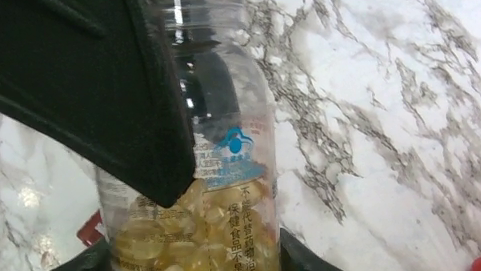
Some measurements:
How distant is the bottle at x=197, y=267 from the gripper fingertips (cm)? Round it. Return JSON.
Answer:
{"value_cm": 4}
